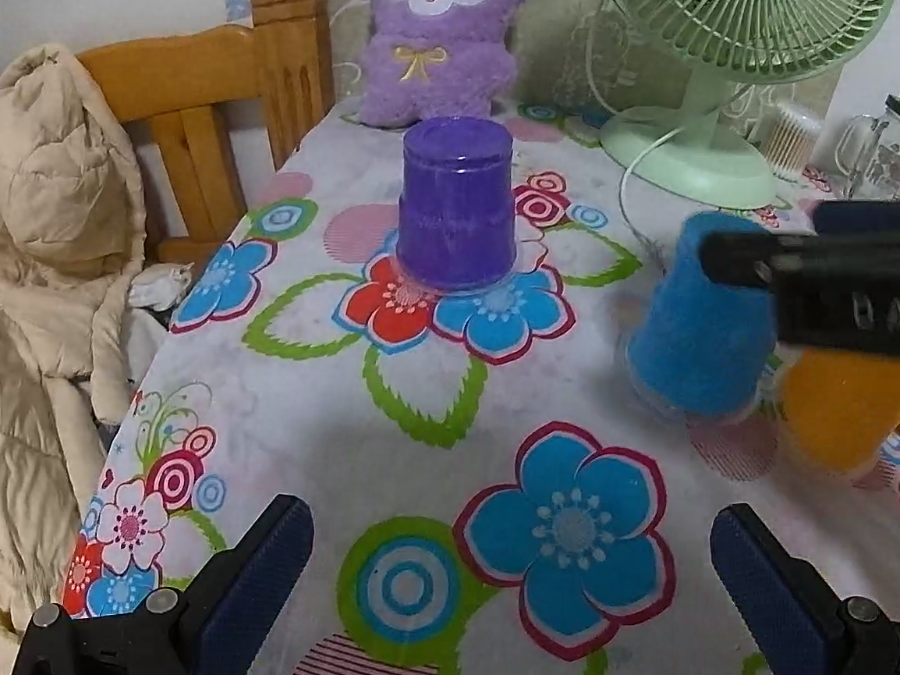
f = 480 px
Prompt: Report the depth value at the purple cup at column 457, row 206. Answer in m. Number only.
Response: 0.217

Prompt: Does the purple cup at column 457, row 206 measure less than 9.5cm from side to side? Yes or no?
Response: yes

